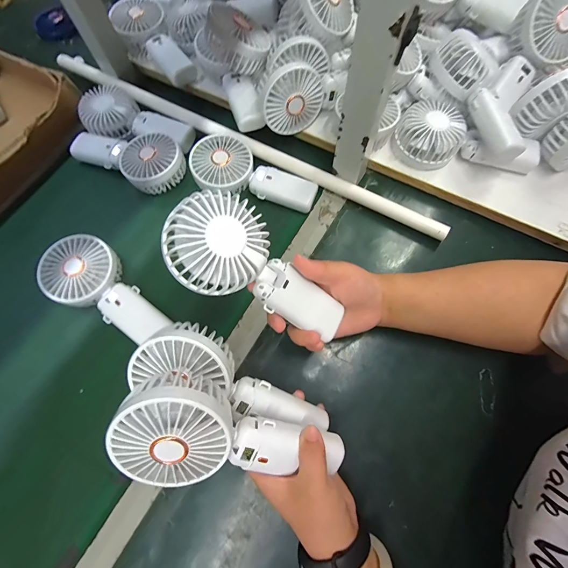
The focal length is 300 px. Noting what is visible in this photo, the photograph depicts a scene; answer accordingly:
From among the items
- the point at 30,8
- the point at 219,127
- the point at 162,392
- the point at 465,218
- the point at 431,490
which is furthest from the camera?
the point at 30,8

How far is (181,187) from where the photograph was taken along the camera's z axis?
17.83 inches

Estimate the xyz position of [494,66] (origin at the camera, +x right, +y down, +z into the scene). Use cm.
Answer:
(27.3, -28.1, 39.3)

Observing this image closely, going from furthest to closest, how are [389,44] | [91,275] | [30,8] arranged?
[30,8], [91,275], [389,44]

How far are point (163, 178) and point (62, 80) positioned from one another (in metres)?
0.238

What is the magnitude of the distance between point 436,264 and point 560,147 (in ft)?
0.661

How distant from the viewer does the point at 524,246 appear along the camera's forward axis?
0.405 metres

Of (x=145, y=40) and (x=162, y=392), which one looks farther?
(x=145, y=40)

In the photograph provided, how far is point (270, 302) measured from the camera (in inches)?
10.90

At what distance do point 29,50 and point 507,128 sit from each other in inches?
33.19

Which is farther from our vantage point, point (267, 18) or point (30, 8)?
point (30, 8)

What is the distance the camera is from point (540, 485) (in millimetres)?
226

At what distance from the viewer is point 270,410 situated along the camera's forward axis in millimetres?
276

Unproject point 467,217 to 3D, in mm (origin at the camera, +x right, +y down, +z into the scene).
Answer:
(254, -93, 419)

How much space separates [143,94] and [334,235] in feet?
1.262

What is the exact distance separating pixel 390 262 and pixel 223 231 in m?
0.250

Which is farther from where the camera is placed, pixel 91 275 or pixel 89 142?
pixel 89 142

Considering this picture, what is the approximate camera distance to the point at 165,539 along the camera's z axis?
0.300 m

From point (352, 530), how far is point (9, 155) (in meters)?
0.620

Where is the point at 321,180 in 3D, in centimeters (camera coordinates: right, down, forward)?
(5.4, -14.6, 43.1)

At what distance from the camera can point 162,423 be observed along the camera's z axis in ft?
0.712

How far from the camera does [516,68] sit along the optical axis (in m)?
0.395

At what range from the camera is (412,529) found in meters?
0.300
